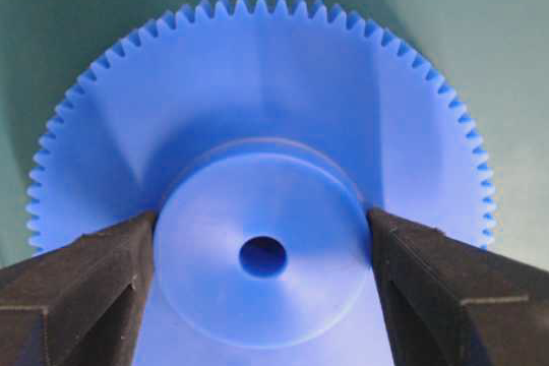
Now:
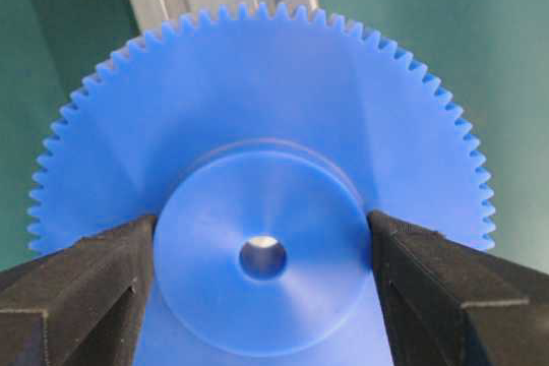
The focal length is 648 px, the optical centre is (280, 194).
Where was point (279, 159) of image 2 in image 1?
moved
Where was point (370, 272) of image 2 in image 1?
moved
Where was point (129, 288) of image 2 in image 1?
on the gripper
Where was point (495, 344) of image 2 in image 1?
on the gripper
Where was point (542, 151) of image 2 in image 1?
out of view
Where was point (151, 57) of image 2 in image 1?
moved
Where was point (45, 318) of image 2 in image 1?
on the gripper
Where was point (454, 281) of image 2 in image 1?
on the gripper
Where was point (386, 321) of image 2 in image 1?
on the gripper
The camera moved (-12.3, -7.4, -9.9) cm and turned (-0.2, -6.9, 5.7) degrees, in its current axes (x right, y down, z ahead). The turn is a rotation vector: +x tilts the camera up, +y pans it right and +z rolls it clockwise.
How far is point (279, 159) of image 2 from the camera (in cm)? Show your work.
In image 1: it moved, so can't triangulate
Estimated depth ≈ 14.6 cm
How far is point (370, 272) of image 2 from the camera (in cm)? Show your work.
In image 1: it moved, so can't triangulate
Estimated depth ≈ 15.6 cm
